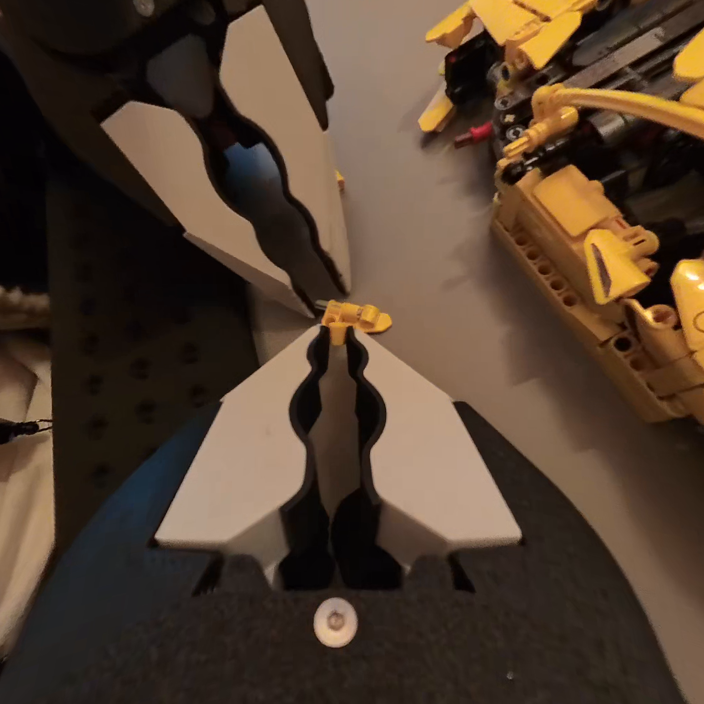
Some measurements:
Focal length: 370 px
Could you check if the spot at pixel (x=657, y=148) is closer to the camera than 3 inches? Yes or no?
No.
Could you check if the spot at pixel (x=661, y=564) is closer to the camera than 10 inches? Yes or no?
Yes.
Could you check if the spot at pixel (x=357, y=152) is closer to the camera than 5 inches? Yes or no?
No.
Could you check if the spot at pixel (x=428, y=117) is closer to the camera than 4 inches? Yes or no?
No.
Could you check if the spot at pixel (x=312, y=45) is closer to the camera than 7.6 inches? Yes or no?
Yes.
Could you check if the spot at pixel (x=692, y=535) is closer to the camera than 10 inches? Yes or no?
Yes.
